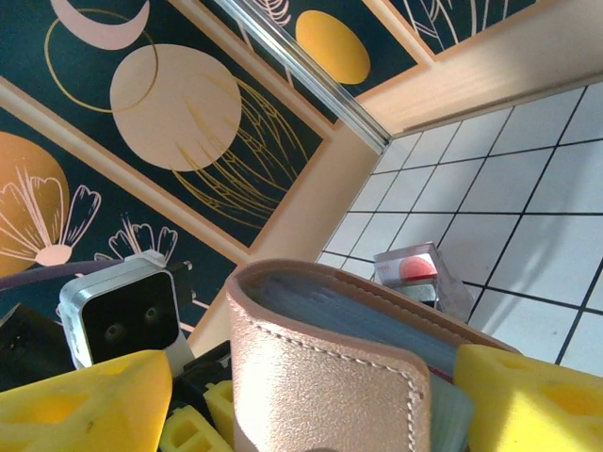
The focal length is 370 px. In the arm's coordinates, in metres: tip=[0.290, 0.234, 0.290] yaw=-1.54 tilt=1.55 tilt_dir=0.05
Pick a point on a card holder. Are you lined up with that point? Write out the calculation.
Card holder: at (334, 352)
Going straight down, the gripper lands at: (309, 367)
Gap right in the image ~ 0.016 m
Gap up in the image ~ -0.011 m (measured in the arm's xy plane; from this camera angle, the point appears above the landing spot)
Image right, in the arm's axes = (cos(yaw), sin(yaw)) = (cos(-1.54), sin(-1.54)) = (0.031, -1.000)
Image up, in the arm's axes = (-sin(yaw), cos(yaw)) = (1.000, 0.031)
Move = gap right * image right + gap up * image up = 0.016 * (0.031, -1.000) + (-0.011) * (1.000, 0.031) = (-0.011, -0.016) m
Target = tip + move = (0.290, 0.234) + (-0.011, -0.016) = (0.279, 0.218) m
Length of the move = sqrt((-0.011)**2 + (-0.016)**2) = 0.019 m
Lined up (within 0.02 m)? 0.019 < 0.02, so yes
